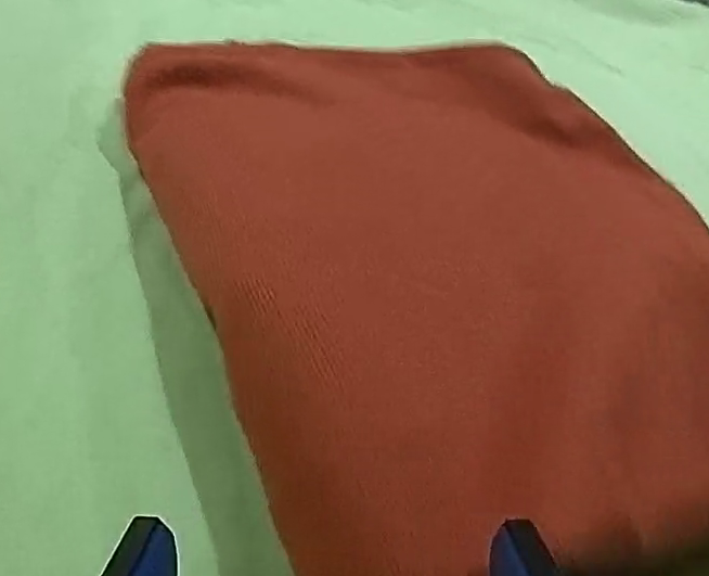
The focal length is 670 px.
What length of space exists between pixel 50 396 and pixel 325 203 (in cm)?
12.0

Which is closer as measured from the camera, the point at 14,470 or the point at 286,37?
the point at 14,470

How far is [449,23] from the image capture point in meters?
0.52

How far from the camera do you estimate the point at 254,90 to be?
1.030 feet

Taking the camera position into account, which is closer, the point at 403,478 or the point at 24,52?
the point at 403,478

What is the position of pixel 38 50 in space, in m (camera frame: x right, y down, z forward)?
(-0.188, -0.148, 0.354)

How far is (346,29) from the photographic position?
0.47 m

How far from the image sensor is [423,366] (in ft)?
0.64

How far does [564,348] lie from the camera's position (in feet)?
0.70

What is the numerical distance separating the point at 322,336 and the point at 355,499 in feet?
0.18

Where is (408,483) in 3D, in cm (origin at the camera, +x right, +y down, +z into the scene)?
(1.4, 5.0, 16.7)

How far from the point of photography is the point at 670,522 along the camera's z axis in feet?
0.61

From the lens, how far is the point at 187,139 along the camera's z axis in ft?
0.93

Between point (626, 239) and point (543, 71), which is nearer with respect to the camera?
point (626, 239)

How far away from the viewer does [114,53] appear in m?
0.36

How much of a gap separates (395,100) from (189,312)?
15.2 cm

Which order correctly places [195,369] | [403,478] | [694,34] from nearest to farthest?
[403,478] → [195,369] → [694,34]

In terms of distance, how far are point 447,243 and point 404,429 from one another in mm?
85

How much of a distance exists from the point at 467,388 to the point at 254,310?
0.07m

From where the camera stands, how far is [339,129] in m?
0.29

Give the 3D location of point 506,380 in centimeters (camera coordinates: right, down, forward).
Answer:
(4.7, 2.8, 19.9)

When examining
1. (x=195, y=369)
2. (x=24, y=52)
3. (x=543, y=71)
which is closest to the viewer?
(x=195, y=369)

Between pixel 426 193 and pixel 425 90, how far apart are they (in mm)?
100
